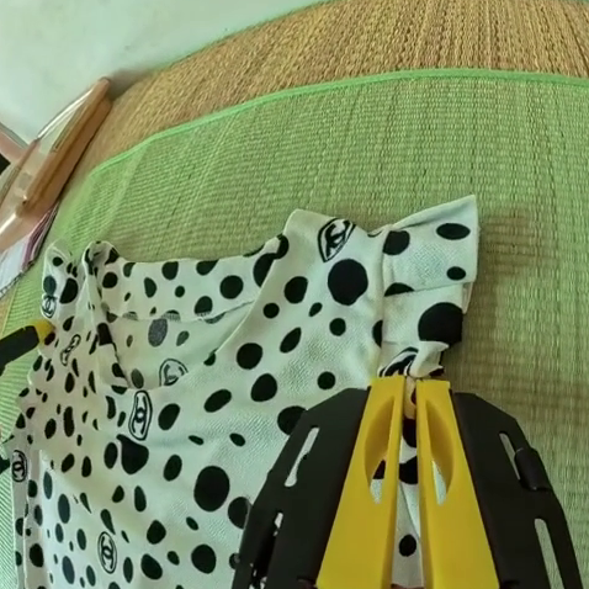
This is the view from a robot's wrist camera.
Prompt: Point column 382, row 275 is how far from the camera? Give it in cm. Round it.
Response: approximately 19 cm

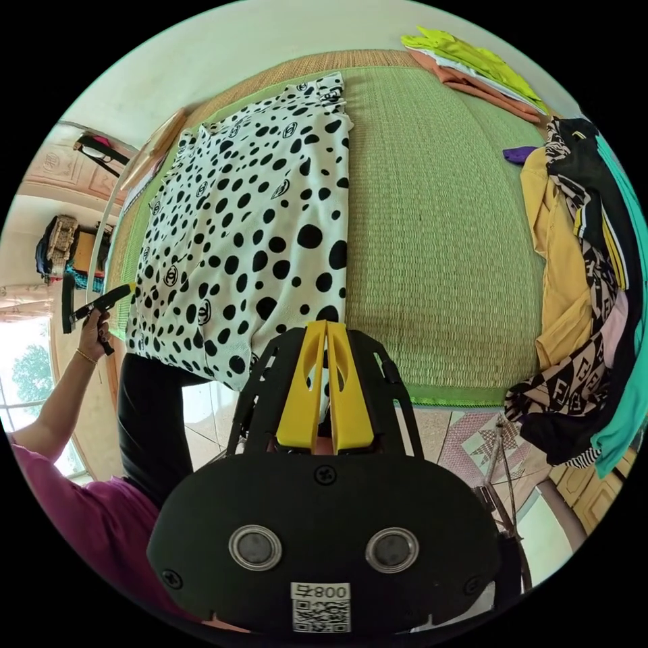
Prompt: Point column 438, row 346 is how far from the camera? Give it in cm. Round it.
Response: approximately 14 cm

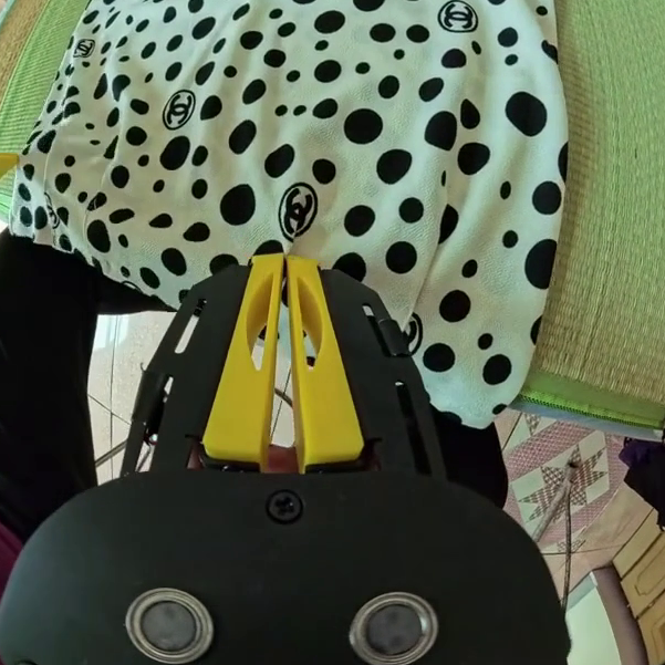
Prompt: Point column 561, row 323 is how far from the camera? Give it in cm. Round it.
Response: approximately 15 cm

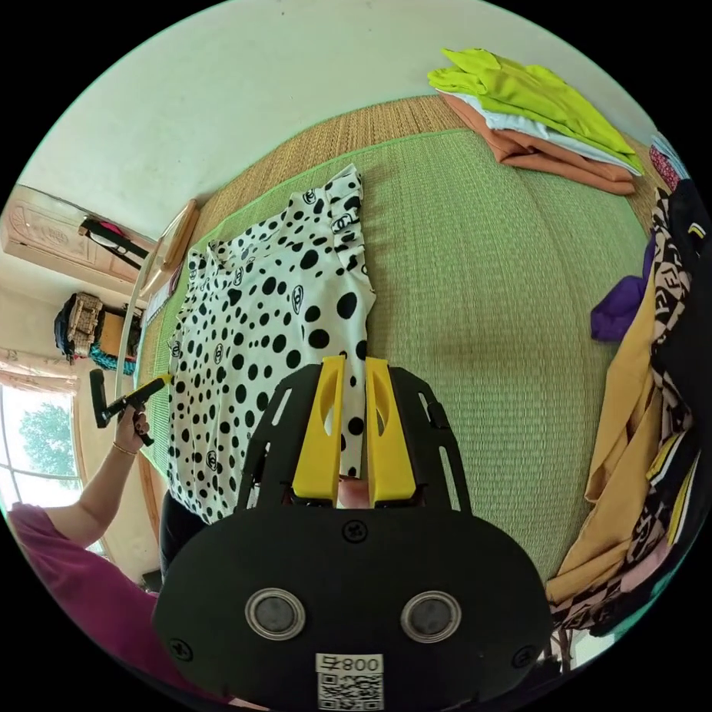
Prompt: Point column 225, row 416 is how far from the camera? Give it in cm. Round it.
Response: approximately 26 cm

